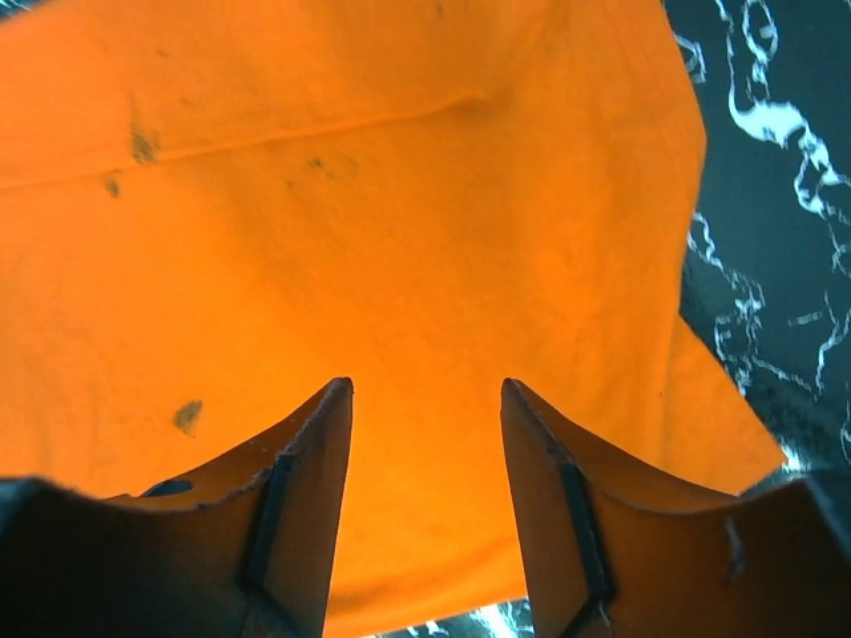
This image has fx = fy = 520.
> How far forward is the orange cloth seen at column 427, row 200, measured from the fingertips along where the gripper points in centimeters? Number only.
11
